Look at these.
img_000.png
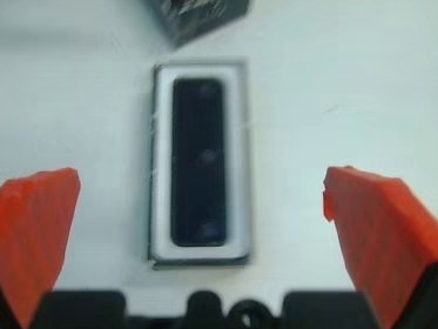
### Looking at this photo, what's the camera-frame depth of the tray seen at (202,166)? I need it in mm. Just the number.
173

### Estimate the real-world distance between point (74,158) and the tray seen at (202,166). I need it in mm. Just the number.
71

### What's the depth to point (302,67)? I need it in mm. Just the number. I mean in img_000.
224

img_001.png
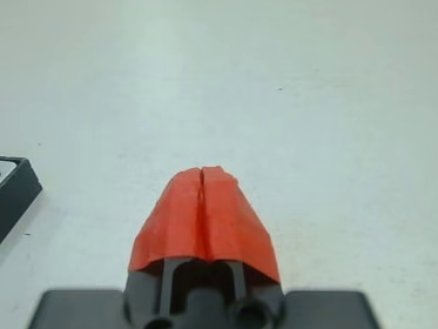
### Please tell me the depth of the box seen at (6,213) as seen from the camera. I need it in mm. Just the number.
159

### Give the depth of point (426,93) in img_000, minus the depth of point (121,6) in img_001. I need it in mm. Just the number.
-295

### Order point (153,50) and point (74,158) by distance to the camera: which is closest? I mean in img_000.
point (74,158)

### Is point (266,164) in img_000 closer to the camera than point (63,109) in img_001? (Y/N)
Y

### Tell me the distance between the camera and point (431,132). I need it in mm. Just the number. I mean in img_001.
210

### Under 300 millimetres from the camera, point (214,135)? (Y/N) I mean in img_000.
Y

